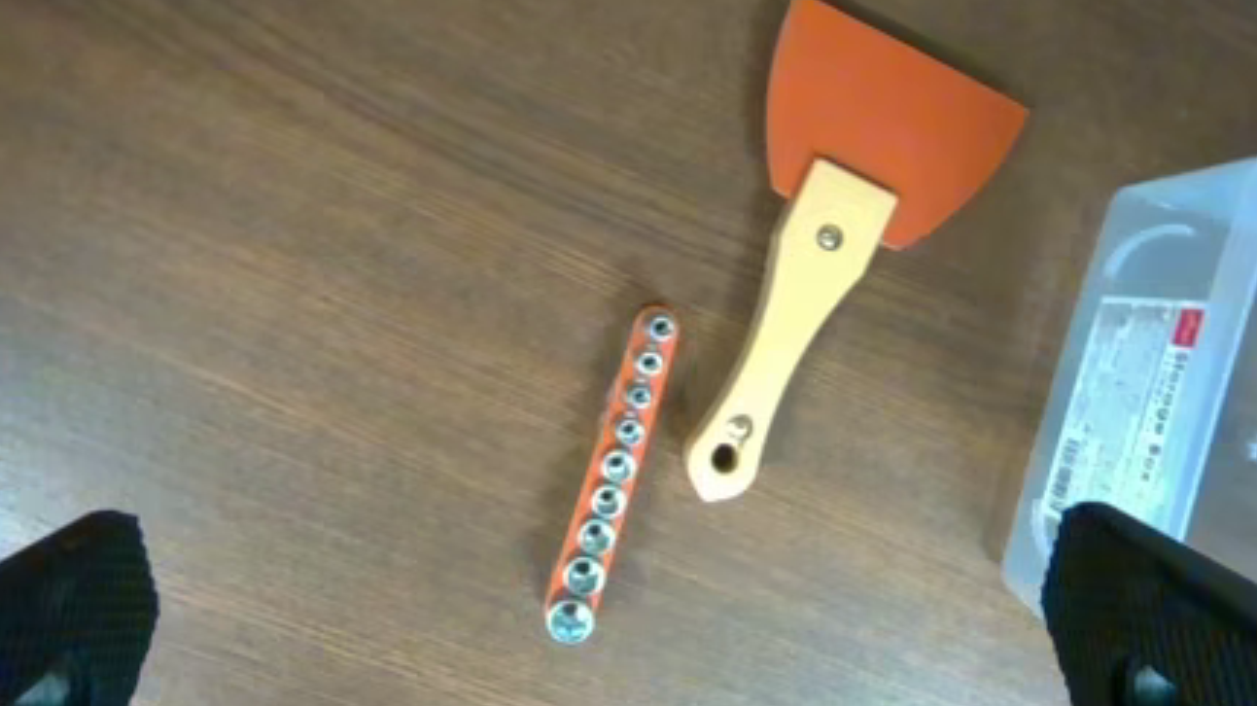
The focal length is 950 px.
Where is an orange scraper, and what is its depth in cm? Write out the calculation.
Pixel: (890, 135)
Edge pixels: (692, 479), (913, 51)
Size in the image = √((913 − 692)² + (479 − 51)²) = 482 px
Real size ≈ 17.7 cm
Depth = focal length × real size ÷ size in the image = 950 × 17.7 ÷ 482 = 34.9 cm
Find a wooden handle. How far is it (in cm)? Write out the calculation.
Pixel: (832, 223)
Edge pixels: (700, 490), (857, 177)
Size in the image = √((857 − 700)² + (490 − 177)²) = 350 px
Real size ≈ 12.7 cm
Depth = focal length × real size ÷ size in the image = 950 × 12.7 ÷ 350 = 34.5 cm
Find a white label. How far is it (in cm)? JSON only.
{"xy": [1144, 334], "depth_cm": 30.9}
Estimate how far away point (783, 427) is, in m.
0.357
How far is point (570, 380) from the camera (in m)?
0.352
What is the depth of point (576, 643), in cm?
34.9
